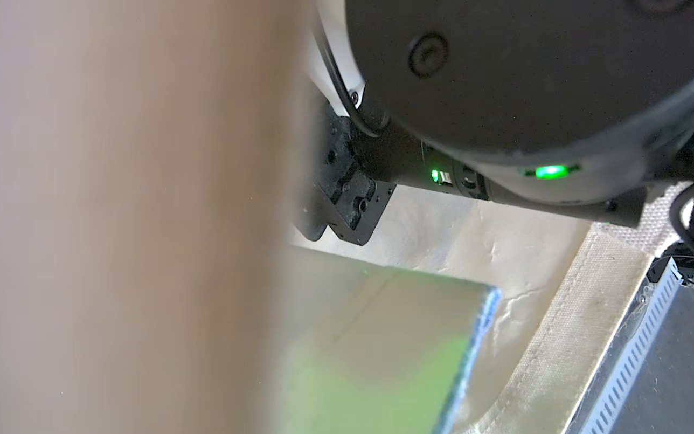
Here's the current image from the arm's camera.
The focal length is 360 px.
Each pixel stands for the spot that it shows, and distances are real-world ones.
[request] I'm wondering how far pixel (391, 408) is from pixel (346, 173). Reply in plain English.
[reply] Pixel (391, 408) lies at a distance from pixel (346, 173) of about 10.9 centimeters.
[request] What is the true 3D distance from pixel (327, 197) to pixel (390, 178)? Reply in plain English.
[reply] Measured in 3D, the distance from pixel (327, 197) to pixel (390, 178) is 3.0 centimeters.
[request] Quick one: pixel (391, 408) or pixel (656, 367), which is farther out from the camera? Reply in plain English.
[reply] Between pixel (391, 408) and pixel (656, 367), the one that lies farther from the camera is pixel (656, 367).
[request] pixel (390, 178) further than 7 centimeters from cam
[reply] Yes
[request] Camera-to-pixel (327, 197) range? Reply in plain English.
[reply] The z-distance from the camera to pixel (327, 197) is 16.5 centimeters.
